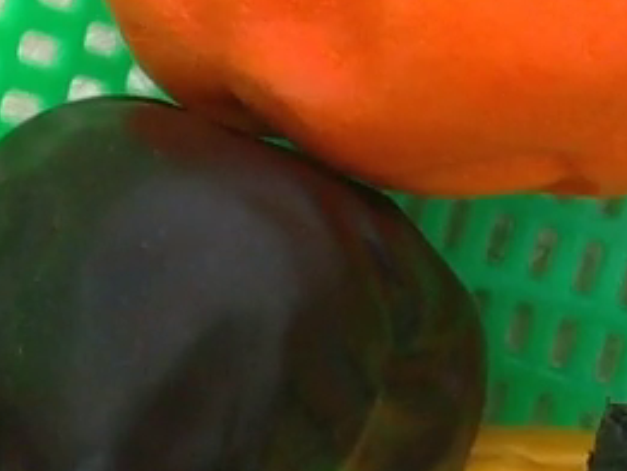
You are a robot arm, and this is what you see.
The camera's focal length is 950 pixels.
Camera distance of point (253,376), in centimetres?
8.3 centimetres.
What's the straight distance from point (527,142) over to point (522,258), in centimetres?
5.1 centimetres.
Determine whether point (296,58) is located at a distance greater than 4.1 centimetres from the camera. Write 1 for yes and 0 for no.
1
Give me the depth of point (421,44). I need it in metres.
0.085 metres.
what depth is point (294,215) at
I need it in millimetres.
86 millimetres.
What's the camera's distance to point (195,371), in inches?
3.2 inches.
